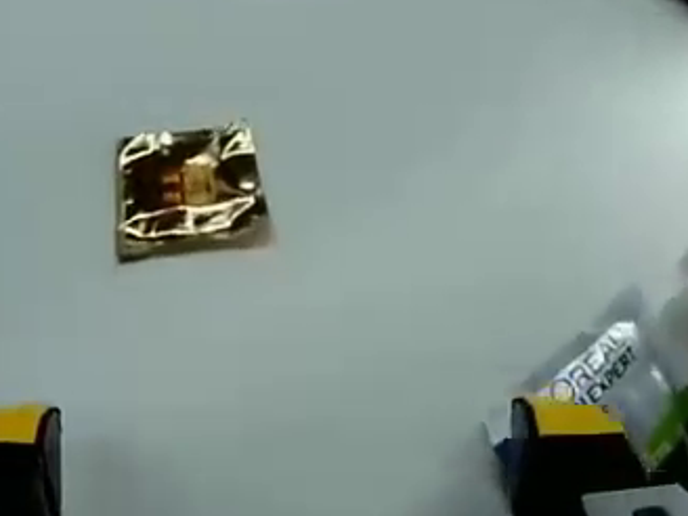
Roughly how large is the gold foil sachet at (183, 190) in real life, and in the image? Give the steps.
Actual size ≈ 6.3 cm
Opposite edges: (117, 199), (259, 180)
Size in pixels = √((259 − 117)² + (199 − 180)²) = 143 px
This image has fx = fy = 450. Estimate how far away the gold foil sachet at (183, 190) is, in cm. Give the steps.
Distance from the camera = focal length × actual size ÷ size in pixels = 450 × 6.3 ÷ 143 = 19.8 cm
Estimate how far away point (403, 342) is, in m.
0.158
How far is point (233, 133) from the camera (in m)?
0.212
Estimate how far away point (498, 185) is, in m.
0.206
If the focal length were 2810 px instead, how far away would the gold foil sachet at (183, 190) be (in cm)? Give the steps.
Distance from the camera = focal length × actual size ÷ size in pixels = 2810 × 6.3 ÷ 143 = 123.8 cm
